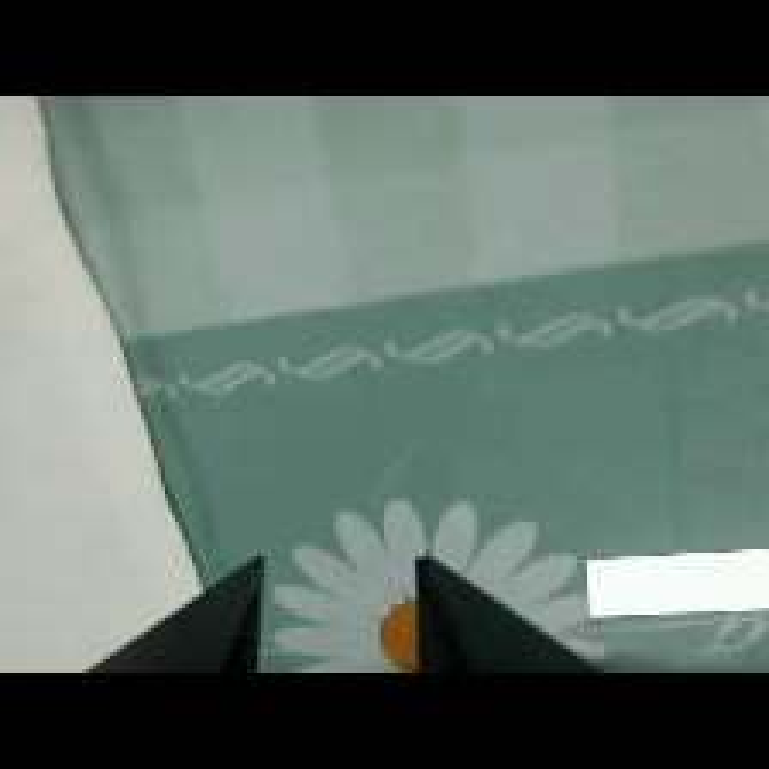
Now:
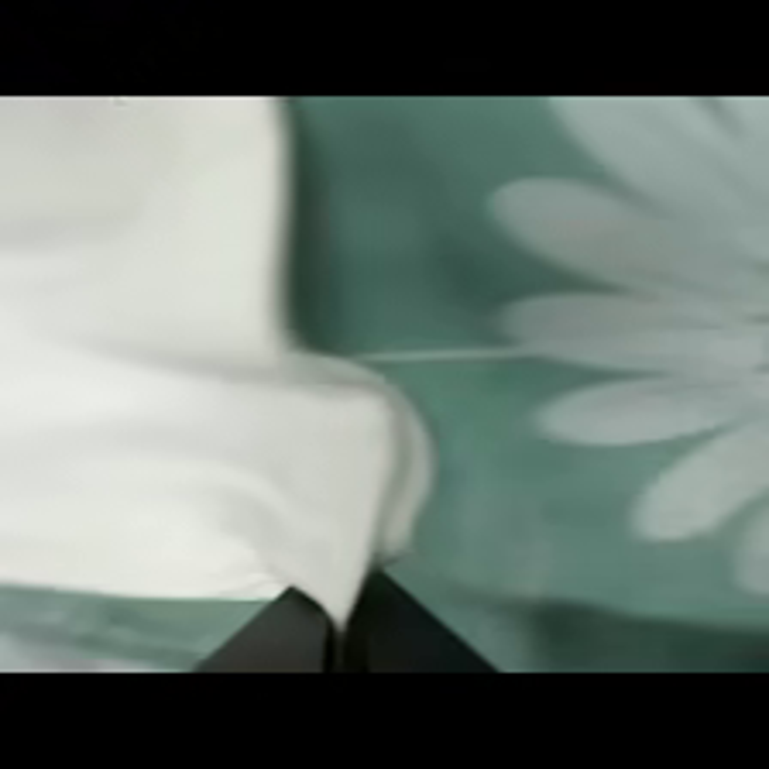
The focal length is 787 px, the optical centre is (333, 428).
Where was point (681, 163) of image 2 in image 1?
[326, 581]
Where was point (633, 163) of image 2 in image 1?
[310, 580]
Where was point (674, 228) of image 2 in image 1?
[328, 601]
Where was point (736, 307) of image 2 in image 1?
[356, 628]
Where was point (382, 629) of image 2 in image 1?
on the gripper
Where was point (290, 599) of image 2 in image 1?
on the gripper
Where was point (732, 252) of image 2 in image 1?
[350, 609]
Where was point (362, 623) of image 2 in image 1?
on the gripper
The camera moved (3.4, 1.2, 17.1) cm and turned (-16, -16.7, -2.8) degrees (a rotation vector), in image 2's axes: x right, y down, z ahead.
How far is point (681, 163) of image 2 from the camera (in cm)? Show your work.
Match in image 1: (326, 581)
Lens distortion: small
Corrected for the turn = (326, 581) rotated by (16, 16.7, 2.8) degrees = (559, 365)
Parallax in y = 365 − 163 = 202 px
Pixels from centre = 365 − 428 = -63 px
Depth = (focal length × move down − pixels from centre × move ahead) / parallax = (787 × 1.2 − (-63) × 17.1) / 202 = (944.4 − (-1077.3)) / 202 = 2021.7 / 202 = 10.0 cm
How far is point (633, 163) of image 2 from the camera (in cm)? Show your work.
Match in image 1: (310, 580)
Lens distortion: small
Corrected for the turn = (310, 580) rotated by (16, 16.7, 2.8) degrees = (542, 363)
Parallax in y = 363 − 163 = 200 px
Pixels from centre = 363 − 428 = -65 px
Depth = (focal length × move down − pixels from centre × move ahead) / parallax = (787 × 1.2 − (-65) × 17.1) / 200 = (944.4 − (-1111.5)) / 200 = 2055.9 / 200 = 10.3 cm
